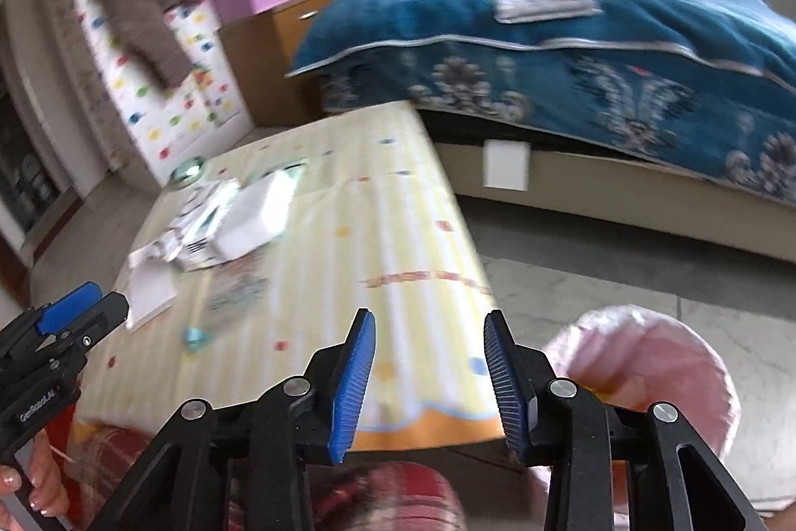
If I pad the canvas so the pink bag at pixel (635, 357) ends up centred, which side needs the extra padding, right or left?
Right
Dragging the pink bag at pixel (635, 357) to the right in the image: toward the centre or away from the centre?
Away from the centre
